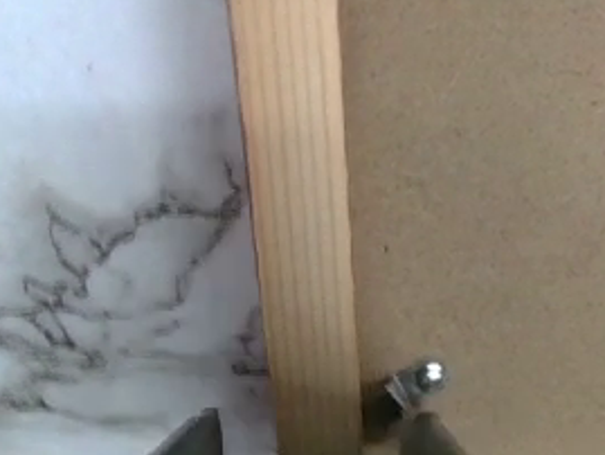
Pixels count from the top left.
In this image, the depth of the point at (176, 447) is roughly 12 centimeters.
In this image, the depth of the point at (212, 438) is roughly 13 centimeters.
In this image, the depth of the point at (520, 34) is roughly 14 centimeters.
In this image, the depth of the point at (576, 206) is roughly 15 centimeters.
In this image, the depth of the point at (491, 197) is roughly 14 centimeters.
